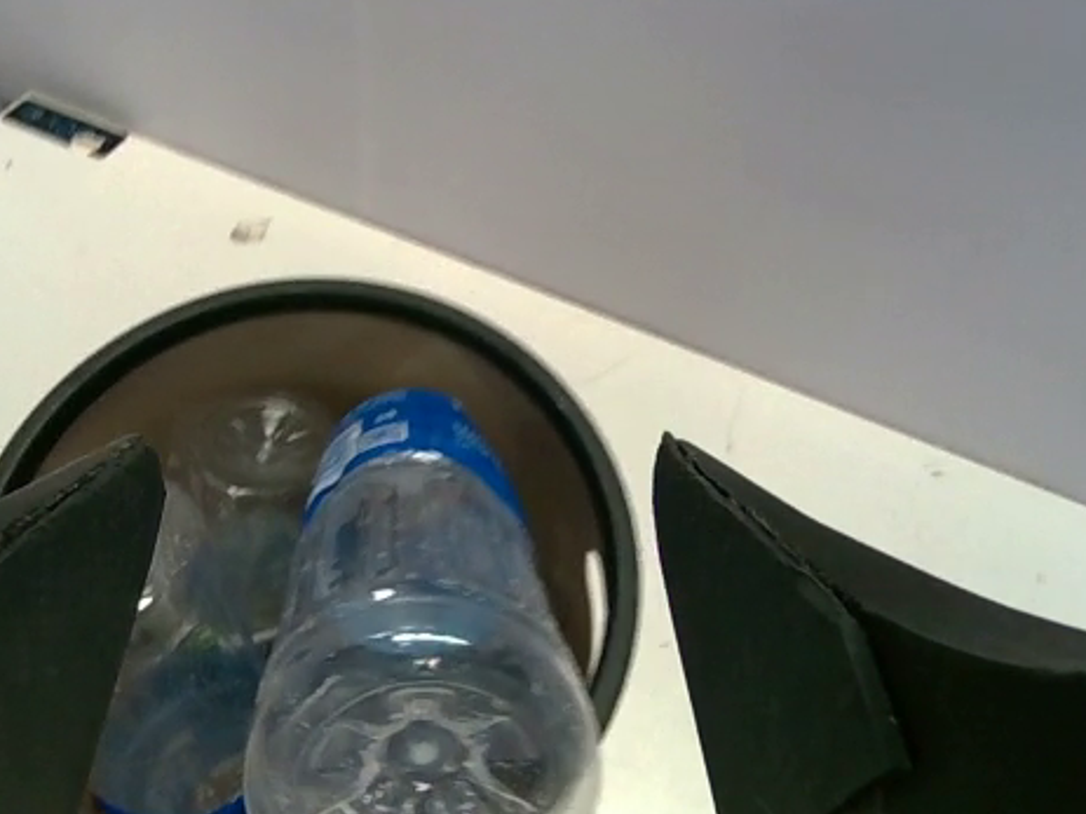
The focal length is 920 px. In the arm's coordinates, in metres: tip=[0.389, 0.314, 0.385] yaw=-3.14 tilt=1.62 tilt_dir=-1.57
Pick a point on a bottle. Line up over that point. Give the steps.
Bottle: pixel (425, 737)
Spot straight below the gripper: (405, 576)
Error right in the picture ≈ 0.005 m
Error up in the picture ≈ -0.028 m
Picture right, in the arm's axes = (cos(yaw), sin(yaw)) = (cos(-3.14), sin(-3.14)) = (-1.000, -0.002)
Picture up, in the arm's axes = (-sin(yaw), cos(yaw)) = (0.002, -1.000)
Move = error right * picture right + error up * picture up = 0.005 * (-1.000, -0.002) + (-0.028) * (0.002, -1.000) = (-0.005, 0.028) m
Target = tip + move = (0.389, 0.314) + (-0.005, 0.028) = (0.384, 0.342) m
Distance to move = sqrt((-0.005)^2 + 0.028^2) = 0.028 m
Lined up already (within 0.02 m)? 0.028 >= 0.02, so no
